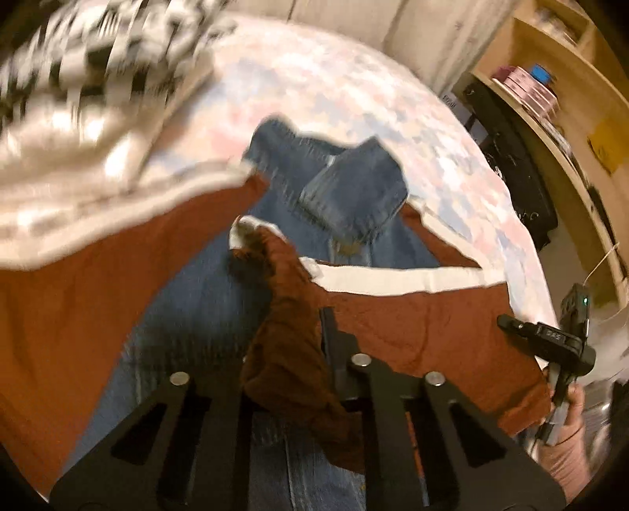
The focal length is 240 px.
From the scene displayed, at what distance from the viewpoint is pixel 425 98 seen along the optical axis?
636 mm

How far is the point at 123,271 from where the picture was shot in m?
0.121

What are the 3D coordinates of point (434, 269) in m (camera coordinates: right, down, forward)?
(0.128, 0.020, 0.226)

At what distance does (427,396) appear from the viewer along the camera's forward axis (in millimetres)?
61

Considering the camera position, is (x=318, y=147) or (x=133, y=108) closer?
(x=133, y=108)

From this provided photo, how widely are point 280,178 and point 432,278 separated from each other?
173 millimetres

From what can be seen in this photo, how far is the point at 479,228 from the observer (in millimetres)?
341

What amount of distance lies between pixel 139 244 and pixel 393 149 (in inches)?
13.92

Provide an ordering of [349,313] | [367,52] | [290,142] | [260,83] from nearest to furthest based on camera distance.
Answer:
[349,313], [290,142], [260,83], [367,52]

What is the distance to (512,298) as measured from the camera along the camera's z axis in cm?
29.4

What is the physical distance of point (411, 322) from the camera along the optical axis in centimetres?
18.2

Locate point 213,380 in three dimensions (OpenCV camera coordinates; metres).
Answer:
(-0.034, 0.045, 0.071)

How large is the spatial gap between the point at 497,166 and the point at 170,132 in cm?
121.0

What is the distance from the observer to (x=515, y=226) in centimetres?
44.3

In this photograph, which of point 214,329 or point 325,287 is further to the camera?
point 325,287

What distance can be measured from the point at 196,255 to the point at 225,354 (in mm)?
65

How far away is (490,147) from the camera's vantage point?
0.839 m
